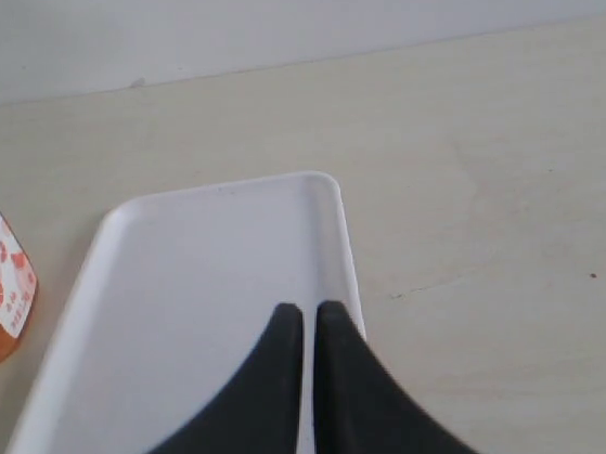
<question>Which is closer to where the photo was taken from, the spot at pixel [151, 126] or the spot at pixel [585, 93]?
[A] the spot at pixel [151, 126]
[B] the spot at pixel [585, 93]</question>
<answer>[B] the spot at pixel [585, 93]</answer>
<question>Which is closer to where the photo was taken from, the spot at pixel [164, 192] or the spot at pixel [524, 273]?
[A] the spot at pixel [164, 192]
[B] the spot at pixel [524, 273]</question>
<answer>[B] the spot at pixel [524, 273]</answer>
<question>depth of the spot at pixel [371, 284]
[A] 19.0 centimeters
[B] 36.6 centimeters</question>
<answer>[B] 36.6 centimeters</answer>
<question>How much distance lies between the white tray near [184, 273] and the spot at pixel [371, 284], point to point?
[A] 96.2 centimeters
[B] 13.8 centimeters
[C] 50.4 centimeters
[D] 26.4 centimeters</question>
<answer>[B] 13.8 centimeters</answer>
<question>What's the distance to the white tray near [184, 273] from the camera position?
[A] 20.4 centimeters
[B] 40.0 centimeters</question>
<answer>[B] 40.0 centimeters</answer>
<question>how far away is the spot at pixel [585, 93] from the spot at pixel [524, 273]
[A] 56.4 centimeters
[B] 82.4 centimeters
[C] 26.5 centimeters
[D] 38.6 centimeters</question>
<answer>[C] 26.5 centimeters</answer>
